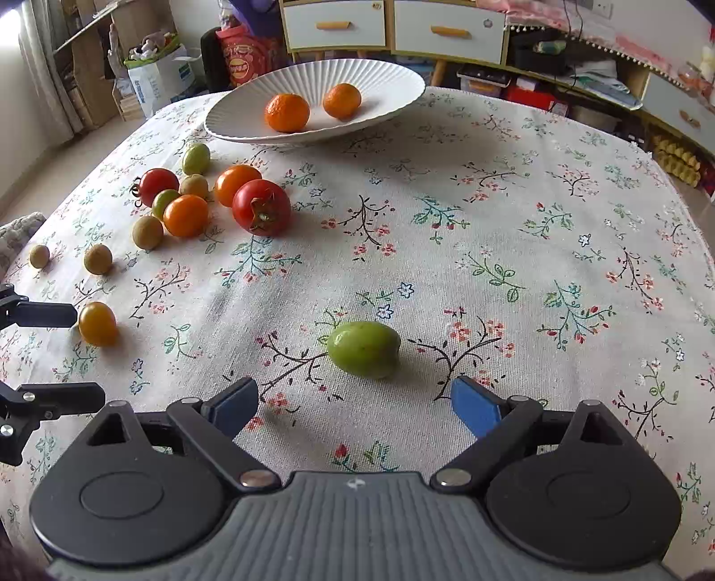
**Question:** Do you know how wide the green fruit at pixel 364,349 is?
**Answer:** 3.3 centimeters

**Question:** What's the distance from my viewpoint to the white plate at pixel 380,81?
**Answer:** 29.2 centimeters

